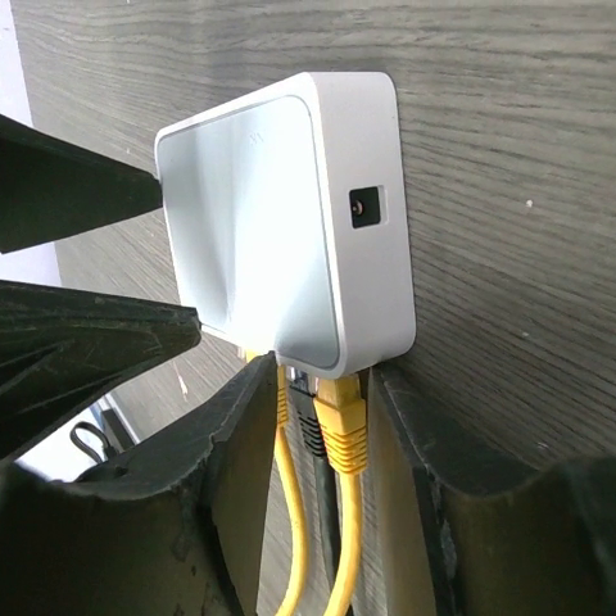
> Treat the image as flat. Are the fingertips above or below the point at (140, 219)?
below
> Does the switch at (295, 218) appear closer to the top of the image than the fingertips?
yes
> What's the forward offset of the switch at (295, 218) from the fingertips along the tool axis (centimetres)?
1.5 cm
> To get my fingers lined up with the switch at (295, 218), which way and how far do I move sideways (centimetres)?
left 0.4 cm
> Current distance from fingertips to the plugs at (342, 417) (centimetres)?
1.4 cm
